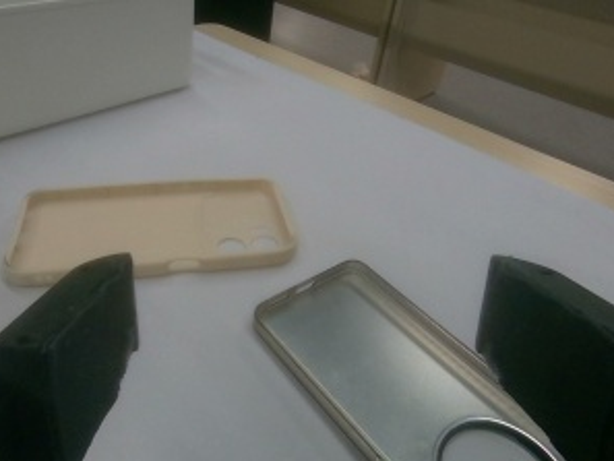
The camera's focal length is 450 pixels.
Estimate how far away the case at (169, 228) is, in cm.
27.2
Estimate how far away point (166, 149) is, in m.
0.361
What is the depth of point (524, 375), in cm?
8.3
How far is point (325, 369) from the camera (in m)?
0.219
